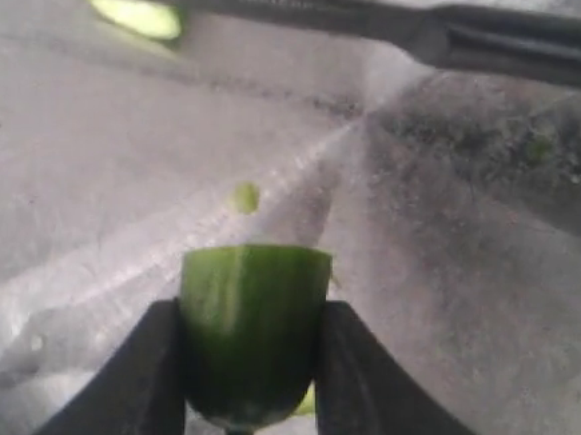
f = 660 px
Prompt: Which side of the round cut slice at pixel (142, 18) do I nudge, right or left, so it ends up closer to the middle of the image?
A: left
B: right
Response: A

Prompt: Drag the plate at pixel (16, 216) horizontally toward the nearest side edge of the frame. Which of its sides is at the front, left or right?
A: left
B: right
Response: A

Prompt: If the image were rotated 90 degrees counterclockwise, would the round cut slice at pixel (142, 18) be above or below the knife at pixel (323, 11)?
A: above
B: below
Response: B

